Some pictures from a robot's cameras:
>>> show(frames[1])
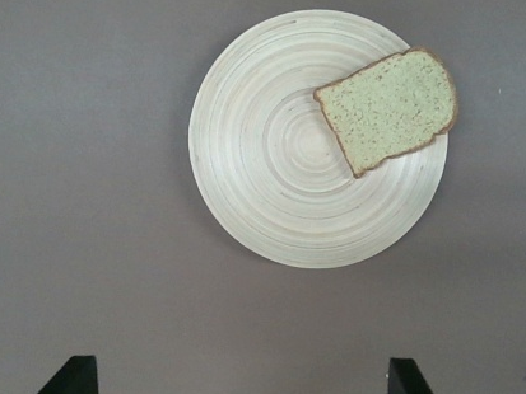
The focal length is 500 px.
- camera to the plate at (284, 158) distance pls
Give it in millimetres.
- about 612 mm
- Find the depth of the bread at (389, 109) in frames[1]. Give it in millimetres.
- about 565 mm
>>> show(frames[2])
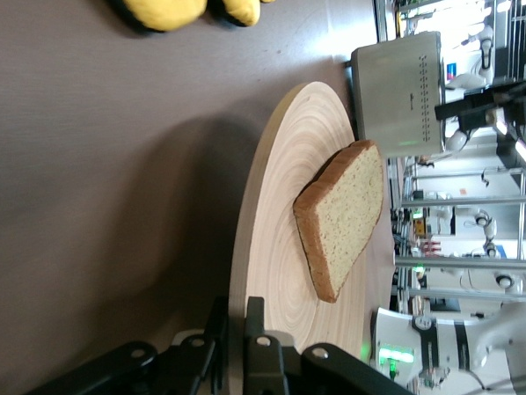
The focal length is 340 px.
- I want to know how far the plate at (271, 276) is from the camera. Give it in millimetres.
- about 234 mm
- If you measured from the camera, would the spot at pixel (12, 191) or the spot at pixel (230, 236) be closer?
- the spot at pixel (12, 191)
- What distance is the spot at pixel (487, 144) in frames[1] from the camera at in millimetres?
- about 614 mm
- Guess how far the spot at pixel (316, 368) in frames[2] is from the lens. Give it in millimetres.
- about 103 mm
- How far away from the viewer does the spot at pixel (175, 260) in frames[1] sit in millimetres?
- about 639 mm
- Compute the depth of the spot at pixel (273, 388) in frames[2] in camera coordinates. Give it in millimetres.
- about 88 mm
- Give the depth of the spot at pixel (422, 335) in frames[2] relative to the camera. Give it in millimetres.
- about 823 mm
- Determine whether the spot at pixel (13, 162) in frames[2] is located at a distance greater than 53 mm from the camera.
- yes
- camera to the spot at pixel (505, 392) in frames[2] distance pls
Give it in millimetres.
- about 766 mm
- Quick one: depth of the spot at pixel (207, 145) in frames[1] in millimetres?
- about 592 mm
